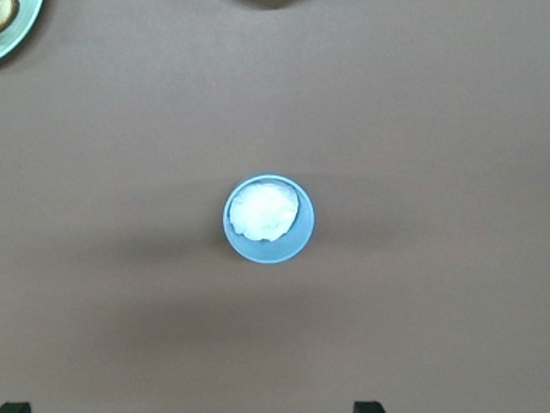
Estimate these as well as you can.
**Question:** I'd like the distance from the camera to pixel x=467, y=339. (in centimeters)
**Answer:** It's about 62.8 cm away.

**Question:** I'd like the distance from the camera to pixel x=2, y=374. (in centimeters)
**Answer:** It's about 57.8 cm away.

**Question:** I'd like the distance from the camera to pixel x=437, y=292. (in centimeters)
**Answer:** It's about 61.4 cm away.

**Question:** I'd like the distance from the camera to pixel x=178, y=162. (in centimeters)
**Answer:** It's about 55.8 cm away.

**Question:** I'd like the distance from the camera to pixel x=341, y=3. (in centimeters)
**Answer:** It's about 54.8 cm away.

**Question:** I'd like the distance from the camera to pixel x=401, y=138. (in centimeters)
**Answer:** It's about 57.9 cm away.

